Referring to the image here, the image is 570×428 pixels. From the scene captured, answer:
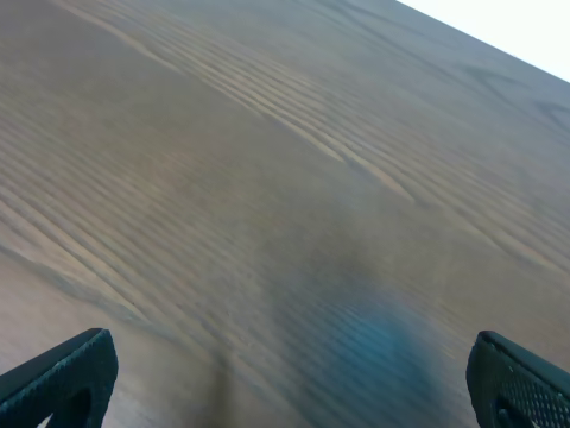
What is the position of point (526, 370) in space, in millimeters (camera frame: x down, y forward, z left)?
(30, 72, -46)

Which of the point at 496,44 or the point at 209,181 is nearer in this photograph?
the point at 209,181

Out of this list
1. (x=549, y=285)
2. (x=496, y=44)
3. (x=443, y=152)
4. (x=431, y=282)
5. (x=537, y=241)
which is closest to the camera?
(x=431, y=282)

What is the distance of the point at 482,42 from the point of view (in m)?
0.509

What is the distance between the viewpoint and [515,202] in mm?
321

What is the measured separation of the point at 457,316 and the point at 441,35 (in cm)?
40.0

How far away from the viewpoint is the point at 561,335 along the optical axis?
24.9 centimetres

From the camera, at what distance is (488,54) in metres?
0.490

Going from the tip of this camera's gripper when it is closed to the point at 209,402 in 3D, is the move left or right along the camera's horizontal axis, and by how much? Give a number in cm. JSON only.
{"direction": "left", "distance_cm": 3.6}

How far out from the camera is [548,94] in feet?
1.504

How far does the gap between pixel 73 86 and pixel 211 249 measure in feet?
0.574

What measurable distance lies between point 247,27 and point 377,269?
11.34 inches

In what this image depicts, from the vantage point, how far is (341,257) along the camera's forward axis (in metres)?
0.250

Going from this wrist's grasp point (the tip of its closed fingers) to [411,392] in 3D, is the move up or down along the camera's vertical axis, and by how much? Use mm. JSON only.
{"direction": "down", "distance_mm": 62}

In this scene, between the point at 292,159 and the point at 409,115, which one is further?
the point at 409,115

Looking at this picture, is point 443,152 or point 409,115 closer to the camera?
point 443,152

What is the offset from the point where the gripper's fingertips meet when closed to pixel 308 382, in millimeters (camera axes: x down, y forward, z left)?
(53, 103, -12)

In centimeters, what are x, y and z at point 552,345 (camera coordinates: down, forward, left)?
(8.5, 24.4, -17.3)

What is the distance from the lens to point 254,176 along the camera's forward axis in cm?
27.5

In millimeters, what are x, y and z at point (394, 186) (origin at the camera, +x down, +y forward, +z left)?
(-22, 301, -86)

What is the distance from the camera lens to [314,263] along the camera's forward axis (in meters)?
0.242

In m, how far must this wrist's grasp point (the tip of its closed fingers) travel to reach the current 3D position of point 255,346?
0.115

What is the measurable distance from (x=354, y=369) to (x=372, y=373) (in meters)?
0.010

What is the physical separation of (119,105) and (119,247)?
12.5 cm

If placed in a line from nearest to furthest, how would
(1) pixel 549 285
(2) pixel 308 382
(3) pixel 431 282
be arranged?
(2) pixel 308 382 < (3) pixel 431 282 < (1) pixel 549 285

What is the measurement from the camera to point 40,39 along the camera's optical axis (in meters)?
0.315

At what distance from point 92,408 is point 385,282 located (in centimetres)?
19.1
